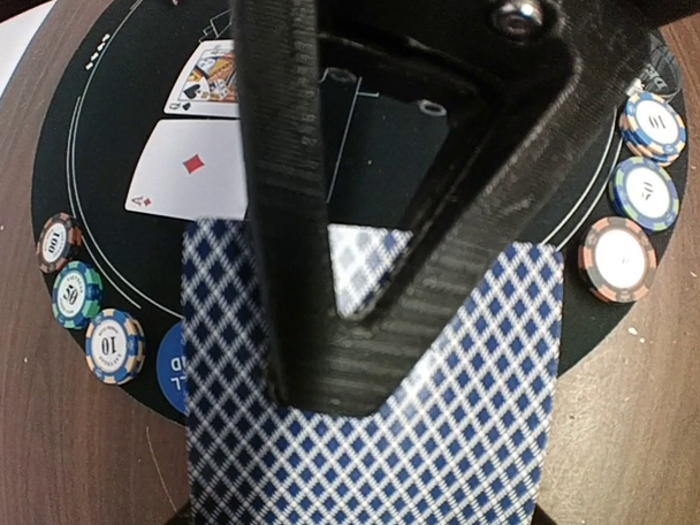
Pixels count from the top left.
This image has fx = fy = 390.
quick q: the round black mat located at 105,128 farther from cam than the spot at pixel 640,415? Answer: Yes
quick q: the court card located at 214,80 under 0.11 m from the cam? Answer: No
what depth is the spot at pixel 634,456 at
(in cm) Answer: ~13.2 cm
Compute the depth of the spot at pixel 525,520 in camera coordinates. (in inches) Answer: ~2.2 in
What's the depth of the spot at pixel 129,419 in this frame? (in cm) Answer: ~17.8 cm
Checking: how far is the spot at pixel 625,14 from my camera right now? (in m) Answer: ~0.040 m
